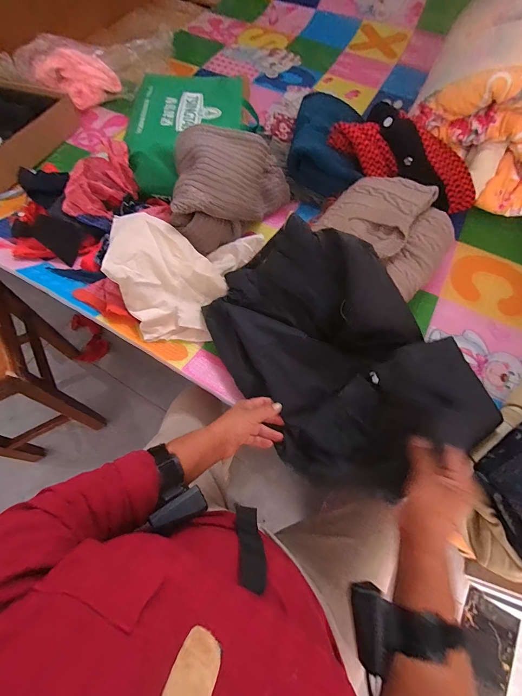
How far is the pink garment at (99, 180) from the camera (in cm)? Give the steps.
Opposite edges: (111, 140), (111, 221)
Physical size ≈ 18.7 cm
Size in pixels = 221 - 140 = 81 px
Focal length ≈ 320 px
Distance from the camera = focal length × physical size / size in pixels = 320 × 18.7 / 81 = 73.9 cm
